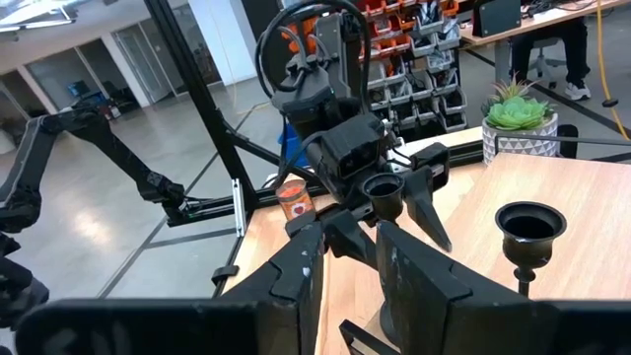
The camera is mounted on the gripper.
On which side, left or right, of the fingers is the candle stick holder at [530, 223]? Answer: right
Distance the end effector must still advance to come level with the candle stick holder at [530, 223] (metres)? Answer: 0.056 metres
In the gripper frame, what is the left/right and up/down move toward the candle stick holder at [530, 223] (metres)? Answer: right 0.105 metres, down 0.027 metres
